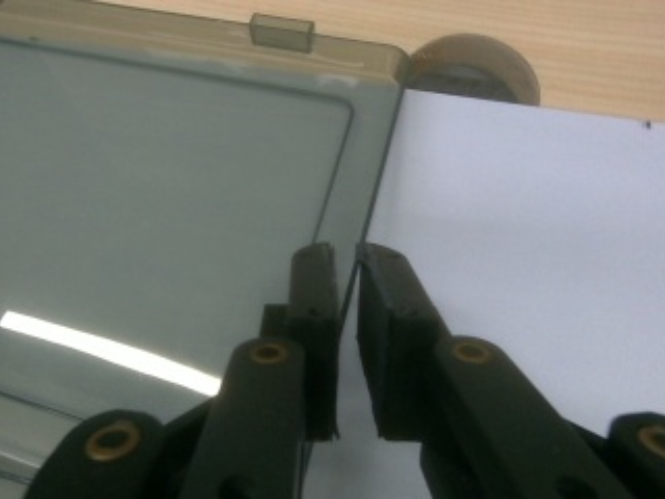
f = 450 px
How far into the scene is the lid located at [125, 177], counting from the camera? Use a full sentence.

Measured from the camera, the lid located at [125, 177] is 13.7 centimeters away.

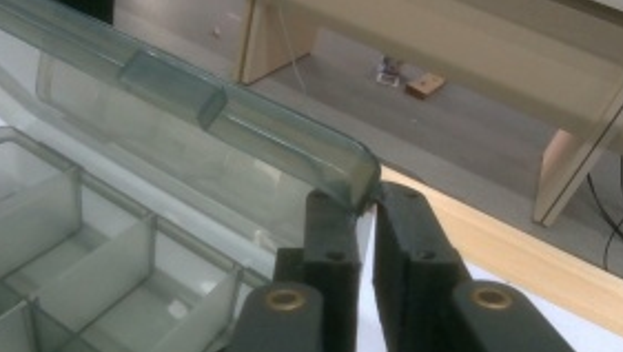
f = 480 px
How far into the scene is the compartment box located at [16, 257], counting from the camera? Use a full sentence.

Measured from the camera, the compartment box located at [16, 257] is 22.3 centimeters away.

